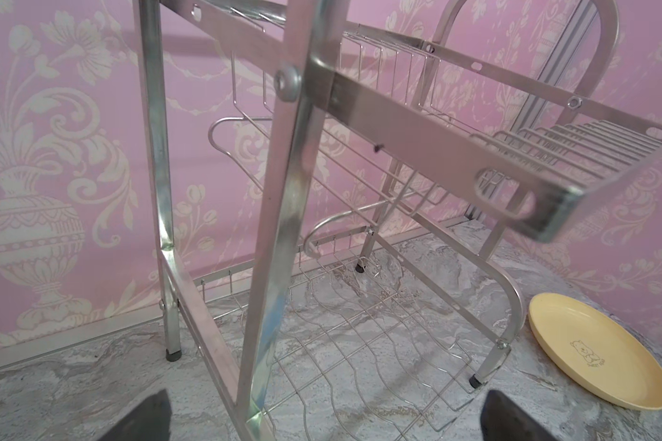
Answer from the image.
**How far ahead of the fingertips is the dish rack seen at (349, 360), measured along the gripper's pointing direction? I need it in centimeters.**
~23.4 centimeters

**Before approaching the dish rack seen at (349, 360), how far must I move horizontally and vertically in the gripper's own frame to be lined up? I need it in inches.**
1.4 inches right / 9.6 inches down

